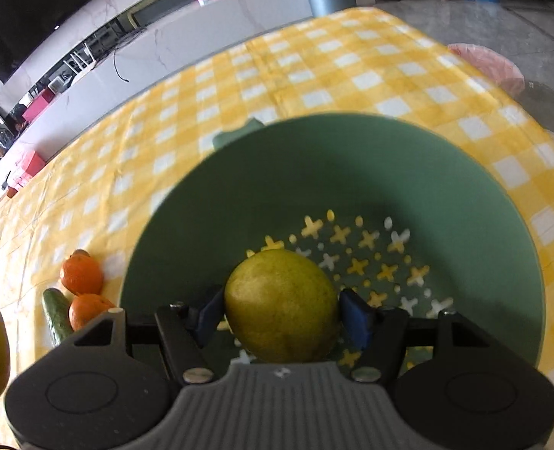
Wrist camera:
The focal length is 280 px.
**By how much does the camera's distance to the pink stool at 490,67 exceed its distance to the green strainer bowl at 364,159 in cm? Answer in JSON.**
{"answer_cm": 35.2}

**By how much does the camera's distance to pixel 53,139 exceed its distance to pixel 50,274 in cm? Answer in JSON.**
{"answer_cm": 115.5}

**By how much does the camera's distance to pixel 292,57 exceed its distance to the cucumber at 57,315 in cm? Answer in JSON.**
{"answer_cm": 14.0}

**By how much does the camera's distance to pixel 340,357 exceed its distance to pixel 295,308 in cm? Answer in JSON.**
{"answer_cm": 4.3}

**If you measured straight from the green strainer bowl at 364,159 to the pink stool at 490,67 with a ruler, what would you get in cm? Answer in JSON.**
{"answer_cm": 72.5}

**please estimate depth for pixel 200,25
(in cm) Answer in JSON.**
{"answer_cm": 122.3}

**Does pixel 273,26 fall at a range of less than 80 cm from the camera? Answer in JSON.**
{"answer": false}

